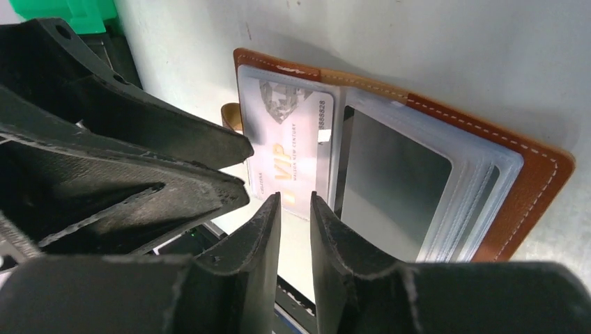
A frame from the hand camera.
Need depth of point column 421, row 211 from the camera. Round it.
The camera is 12 centimetres from point column 421, row 211.
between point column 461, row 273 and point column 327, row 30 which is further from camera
Point column 327, row 30 is further.
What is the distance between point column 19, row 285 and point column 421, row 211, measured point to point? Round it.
Roughly 12 centimetres.
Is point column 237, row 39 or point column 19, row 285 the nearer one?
Point column 19, row 285, I think.
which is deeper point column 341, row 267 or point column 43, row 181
Point column 43, row 181 sits farther back.
